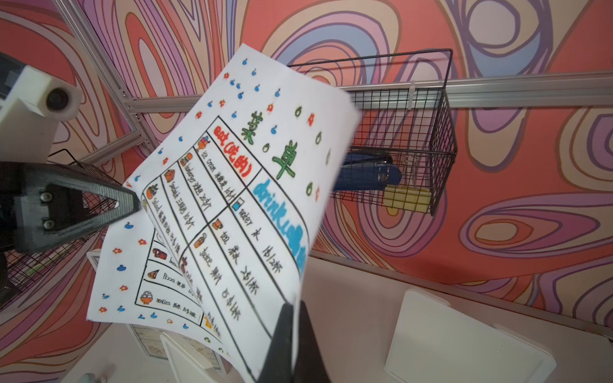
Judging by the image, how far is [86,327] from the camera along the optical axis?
0.636m

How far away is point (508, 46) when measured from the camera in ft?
0.958

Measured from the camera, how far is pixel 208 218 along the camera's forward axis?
0.155 metres

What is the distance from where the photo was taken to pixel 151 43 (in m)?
0.517

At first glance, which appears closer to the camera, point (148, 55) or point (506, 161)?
point (506, 161)

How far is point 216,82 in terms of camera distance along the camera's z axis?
0.202 m

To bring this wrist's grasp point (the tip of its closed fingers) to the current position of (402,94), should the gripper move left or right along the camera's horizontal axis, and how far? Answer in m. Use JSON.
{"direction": "right", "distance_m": 0.165}

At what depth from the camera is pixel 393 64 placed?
35.9cm

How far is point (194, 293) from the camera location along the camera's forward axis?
139mm

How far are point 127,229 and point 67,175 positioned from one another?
6.2 centimetres

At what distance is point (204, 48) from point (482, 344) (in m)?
0.706

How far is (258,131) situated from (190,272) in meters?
0.104

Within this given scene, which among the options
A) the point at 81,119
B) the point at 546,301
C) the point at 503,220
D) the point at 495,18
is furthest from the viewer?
the point at 81,119

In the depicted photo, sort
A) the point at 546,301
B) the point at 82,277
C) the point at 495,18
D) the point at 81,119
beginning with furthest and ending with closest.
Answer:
the point at 82,277, the point at 81,119, the point at 546,301, the point at 495,18

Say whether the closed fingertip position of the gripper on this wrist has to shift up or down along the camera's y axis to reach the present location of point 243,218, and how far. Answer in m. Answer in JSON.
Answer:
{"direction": "up", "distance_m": 0.034}

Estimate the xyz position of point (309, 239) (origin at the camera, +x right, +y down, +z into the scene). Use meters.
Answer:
(0.006, 0.022, 0.107)

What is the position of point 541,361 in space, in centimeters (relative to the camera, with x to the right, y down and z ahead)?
(30.4, 19.7, 26.6)

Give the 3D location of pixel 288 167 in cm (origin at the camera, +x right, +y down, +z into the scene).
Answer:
(-0.5, -1.4, 13.6)

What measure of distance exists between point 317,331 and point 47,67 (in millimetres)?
876

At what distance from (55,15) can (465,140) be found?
93.3 centimetres

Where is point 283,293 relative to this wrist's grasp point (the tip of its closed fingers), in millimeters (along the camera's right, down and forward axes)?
(-7, -5, 8)

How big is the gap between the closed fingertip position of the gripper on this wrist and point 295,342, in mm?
25

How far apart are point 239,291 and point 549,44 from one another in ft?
1.484

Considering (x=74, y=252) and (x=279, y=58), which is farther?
(x=74, y=252)

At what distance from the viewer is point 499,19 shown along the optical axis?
0.927 ft

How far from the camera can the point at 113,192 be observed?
19.7 centimetres

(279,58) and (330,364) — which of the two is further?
(330,364)
